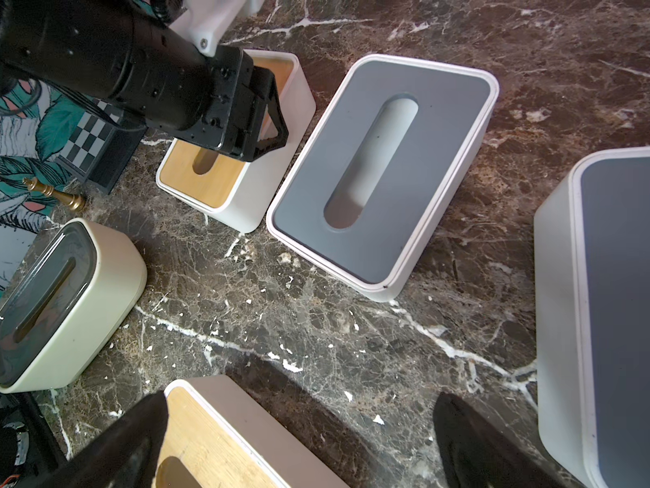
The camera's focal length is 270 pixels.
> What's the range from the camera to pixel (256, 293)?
28.9 cm.
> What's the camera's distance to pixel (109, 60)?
12.4 cm.
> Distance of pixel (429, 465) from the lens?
20.8 cm.
